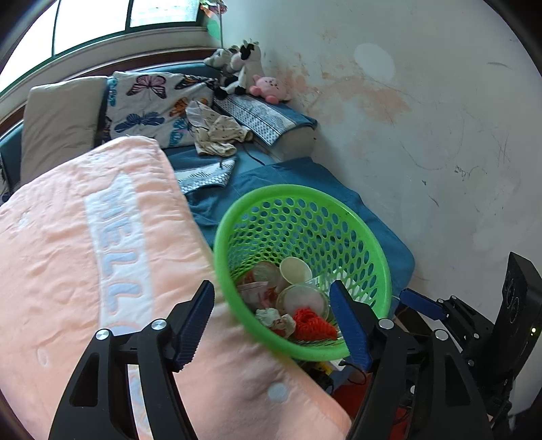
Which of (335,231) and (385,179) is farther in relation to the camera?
(385,179)

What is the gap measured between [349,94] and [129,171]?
0.864 m

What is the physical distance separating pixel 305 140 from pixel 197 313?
0.971 metres

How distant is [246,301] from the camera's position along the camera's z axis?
34.4 centimetres

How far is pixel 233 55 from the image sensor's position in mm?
864

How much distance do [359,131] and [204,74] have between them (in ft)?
3.032

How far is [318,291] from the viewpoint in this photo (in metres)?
0.347

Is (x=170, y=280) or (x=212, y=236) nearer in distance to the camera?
(x=170, y=280)

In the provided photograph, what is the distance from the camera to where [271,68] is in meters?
0.932

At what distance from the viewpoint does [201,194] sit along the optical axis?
0.711 m

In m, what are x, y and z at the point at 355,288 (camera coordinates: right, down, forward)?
(0.153, 0.104, 0.343)

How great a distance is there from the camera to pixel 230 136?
0.911 meters

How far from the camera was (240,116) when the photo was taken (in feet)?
3.117

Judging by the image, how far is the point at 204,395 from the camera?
0.149 m

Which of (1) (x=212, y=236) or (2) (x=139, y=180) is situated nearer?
(2) (x=139, y=180)

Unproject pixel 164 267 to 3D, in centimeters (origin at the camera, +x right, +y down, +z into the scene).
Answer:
(-12.4, 4.4, 22.1)

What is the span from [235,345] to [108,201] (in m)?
0.286
